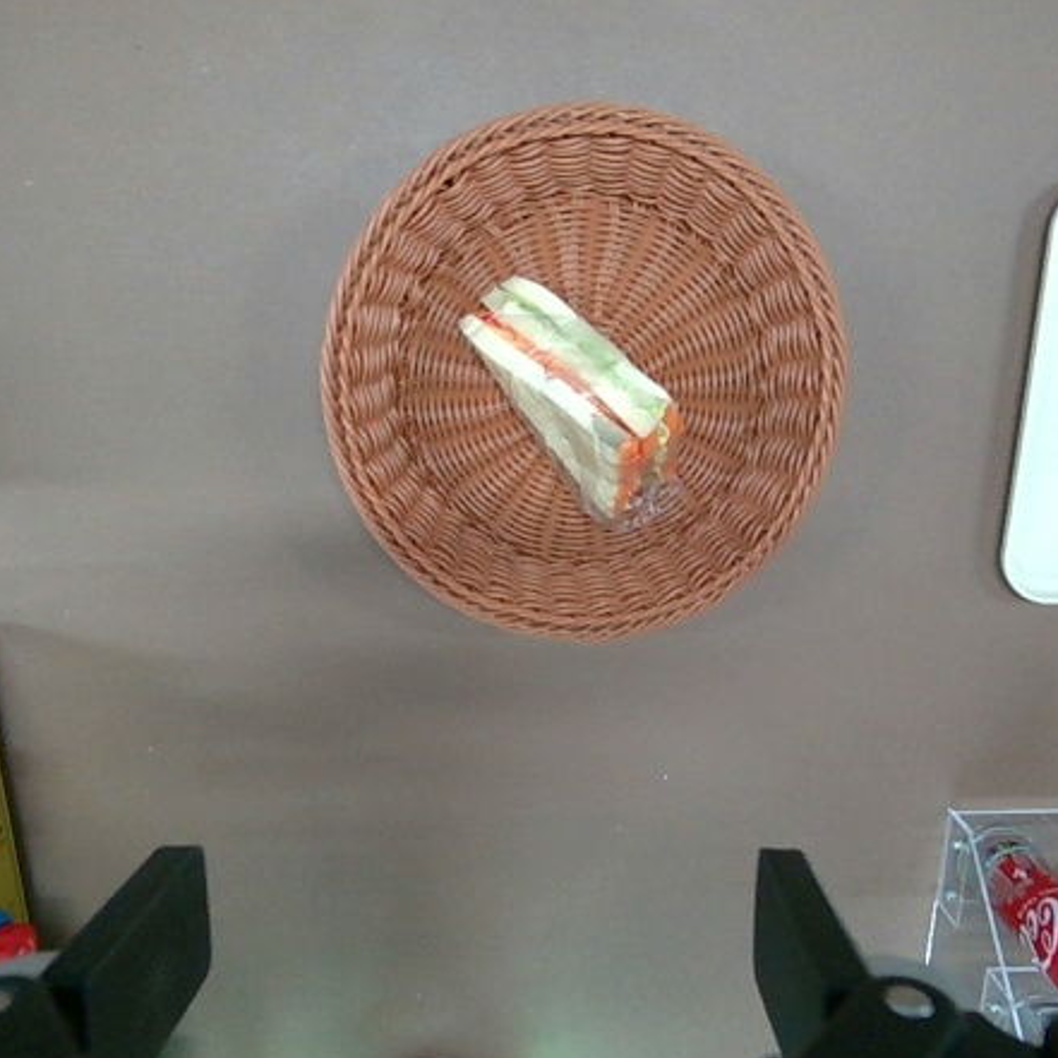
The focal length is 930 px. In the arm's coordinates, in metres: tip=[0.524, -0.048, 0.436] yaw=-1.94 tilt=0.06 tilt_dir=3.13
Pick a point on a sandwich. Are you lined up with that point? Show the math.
Sandwich: pixel (574, 397)
Spot straight below the gripper: (518, 497)
Error right in the picture: about 0.030 m
Error up in the picture: about 0.065 m
Picture right, in the arm's axes = (cos(yaw), sin(yaw)) = (cos(-1.94), sin(-1.94)) = (-0.361, -0.933)
Picture up, in the arm's axes = (-sin(yaw), cos(yaw)) = (0.933, -0.361)
Move = error right * picture right + error up * picture up = 0.030 * (-0.361, -0.933) + 0.065 * (0.933, -0.361) = (0.050, -0.051) m
Target = tip + move = (0.524, -0.048) + (0.050, -0.051) = (0.574, -0.099) m
Distance to move = sqrt(0.050^2 + (-0.051)^2) = 0.071 m
Lined up (within 0.02 m)? 0.071 >= 0.02, so no
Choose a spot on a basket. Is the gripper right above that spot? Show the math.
Basket: pixel (768, 243)
Spot straight below the gripper: (518, 497)
Error right in the picture: about 0.143 m
Error up in the picture: about 0.144 m
Picture right, in the arm's axes = (cos(yaw), sin(yaw)) = (cos(-1.94), sin(-1.94)) = (-0.361, -0.933)
Picture up, in the arm's axes = (-sin(yaw), cos(yaw)) = (0.933, -0.361)
Move = error right * picture right + error up * picture up = 0.143 * (-0.361, -0.933) + 0.144 * (0.933, -0.361) = (0.083, -0.185) m
Target = tip + move = (0.524, -0.048) + (0.083, -0.185) = (0.607, -0.233) m
Distance to move = sqrt(0.083^2 + (-0.185)^2) = 0.203 m
Lined up (within 0.02 m)? 0.203 >= 0.02, so no
